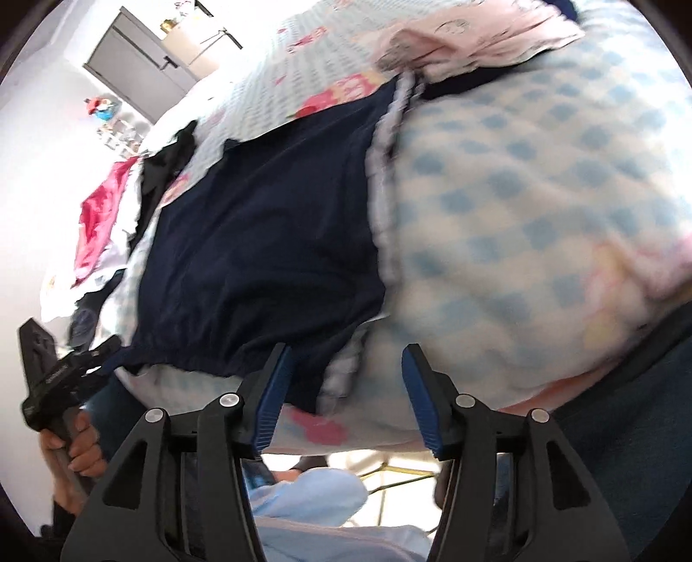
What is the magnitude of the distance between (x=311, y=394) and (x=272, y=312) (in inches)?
1.99

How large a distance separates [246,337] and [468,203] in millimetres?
139

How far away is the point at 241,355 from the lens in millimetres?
148

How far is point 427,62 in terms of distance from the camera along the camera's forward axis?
0.13 metres

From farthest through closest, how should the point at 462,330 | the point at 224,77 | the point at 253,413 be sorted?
the point at 224,77
the point at 462,330
the point at 253,413

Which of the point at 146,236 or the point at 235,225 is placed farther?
the point at 146,236

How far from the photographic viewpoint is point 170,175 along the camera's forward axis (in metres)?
0.45

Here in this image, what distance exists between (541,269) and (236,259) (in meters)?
0.18

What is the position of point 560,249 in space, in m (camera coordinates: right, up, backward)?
(0.081, 0.012, -0.075)

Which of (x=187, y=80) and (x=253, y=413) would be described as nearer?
(x=253, y=413)

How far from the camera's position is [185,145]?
44.0 cm

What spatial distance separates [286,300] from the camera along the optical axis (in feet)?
0.47

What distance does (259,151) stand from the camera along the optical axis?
0.23 meters

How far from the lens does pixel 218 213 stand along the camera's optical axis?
0.737 ft

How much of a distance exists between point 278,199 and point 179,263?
0.14 metres

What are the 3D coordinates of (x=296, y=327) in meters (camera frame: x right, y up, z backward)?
(-0.024, -0.023, -0.133)

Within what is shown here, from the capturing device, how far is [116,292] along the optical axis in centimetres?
33.5
